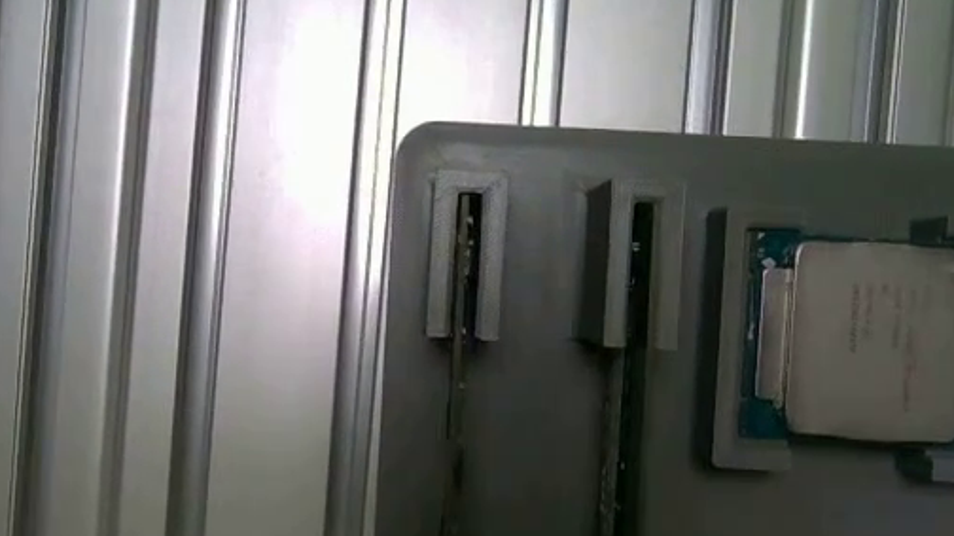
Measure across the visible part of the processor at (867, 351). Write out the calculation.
Actual size: about 4.3 cm
Endpoints: (862, 442), (874, 241)
Size in the image = sqrt((874 - 862)^2 + (442 - 241)^2) = 201 px
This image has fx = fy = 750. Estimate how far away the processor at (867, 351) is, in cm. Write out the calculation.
Distance from the camera = focal length * actual size / size in the image = 750 * 4.3 / 201 = 16.0 cm
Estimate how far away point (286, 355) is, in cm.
18.4
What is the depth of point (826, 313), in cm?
15.8
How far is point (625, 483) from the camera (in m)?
0.159
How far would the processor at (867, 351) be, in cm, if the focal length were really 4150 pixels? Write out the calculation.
Distance from the camera = focal length * actual size / size in the image = 4150 * 4.3 / 201 = 88.8 cm
